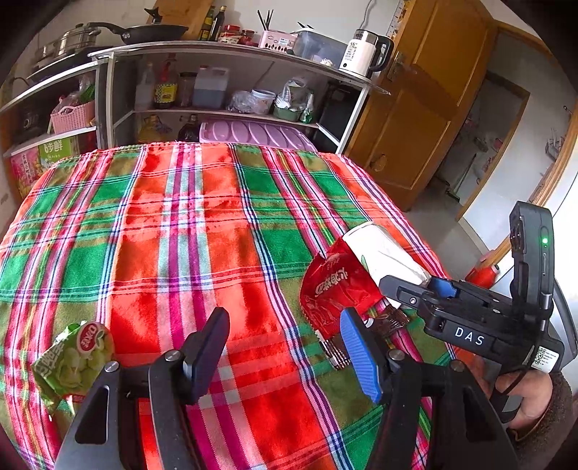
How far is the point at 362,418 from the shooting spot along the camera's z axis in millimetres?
116

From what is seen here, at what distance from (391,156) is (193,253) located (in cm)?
131.3

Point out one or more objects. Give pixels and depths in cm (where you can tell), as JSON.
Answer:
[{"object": "table", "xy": [181, 217], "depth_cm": 19.3}, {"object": "cup", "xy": [383, 253], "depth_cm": 18.3}, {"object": "wooden door", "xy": [426, 119], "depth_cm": 94.6}, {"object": "green snack bag", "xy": [72, 358]}, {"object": "red snack wrapper", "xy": [336, 286], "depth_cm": 19.1}]

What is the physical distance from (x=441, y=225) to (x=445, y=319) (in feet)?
6.977

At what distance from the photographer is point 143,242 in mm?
162

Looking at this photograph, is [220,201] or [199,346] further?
[220,201]

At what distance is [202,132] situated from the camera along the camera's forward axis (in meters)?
0.798

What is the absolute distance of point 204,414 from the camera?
97 mm

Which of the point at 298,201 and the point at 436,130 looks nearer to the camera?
the point at 298,201

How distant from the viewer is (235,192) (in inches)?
9.23

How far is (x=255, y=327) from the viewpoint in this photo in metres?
0.145

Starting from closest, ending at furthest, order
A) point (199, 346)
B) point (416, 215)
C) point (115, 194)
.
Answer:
1. point (199, 346)
2. point (115, 194)
3. point (416, 215)

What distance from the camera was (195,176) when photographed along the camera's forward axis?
0.236m

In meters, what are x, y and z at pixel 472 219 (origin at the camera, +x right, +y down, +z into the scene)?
(2.123, -0.371, 1.856)

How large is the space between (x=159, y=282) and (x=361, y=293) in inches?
6.65

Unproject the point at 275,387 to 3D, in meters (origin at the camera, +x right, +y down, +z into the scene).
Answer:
(-0.007, 0.084, 0.120)

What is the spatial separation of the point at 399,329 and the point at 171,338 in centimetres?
18.6

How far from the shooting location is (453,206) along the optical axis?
2388 mm
